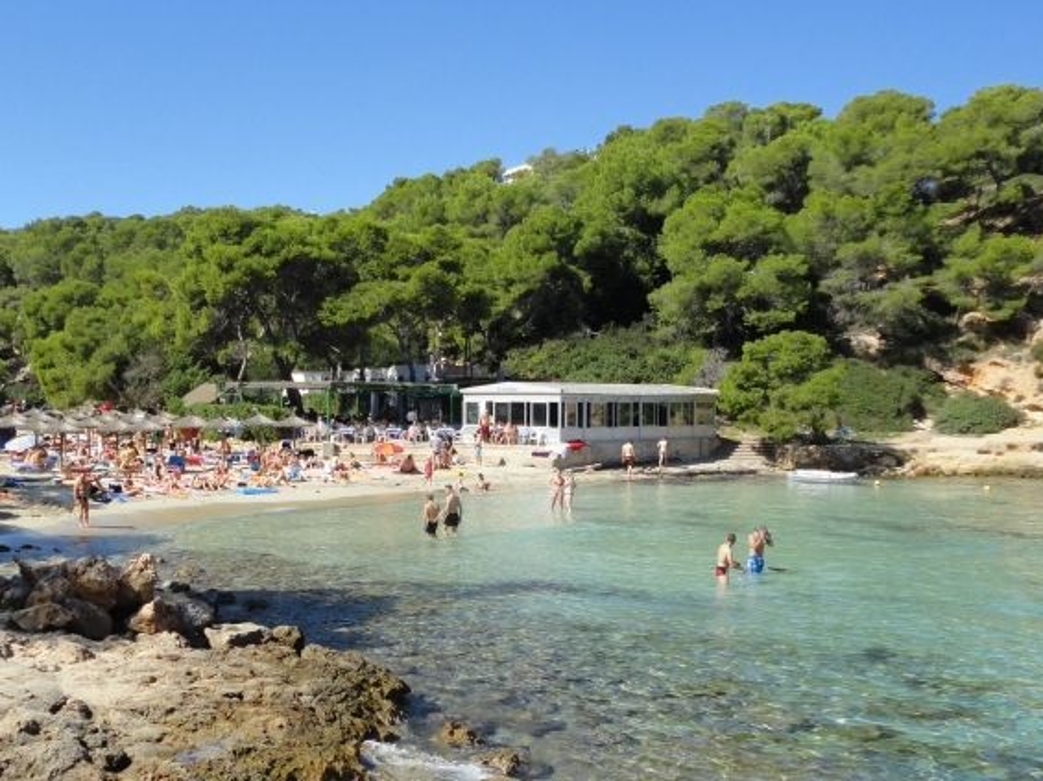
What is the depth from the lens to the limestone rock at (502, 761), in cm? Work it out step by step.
Edges: (479, 761), (525, 761)
Actual size across the line of sight: about 37.9 cm
Size in pixels = 525 - 479 = 46 px
Focal length: about 1020 px
Distance from the camera = focal length * actual size / size in pixels = 1020 * 37.9 / 46 = 840.4 cm
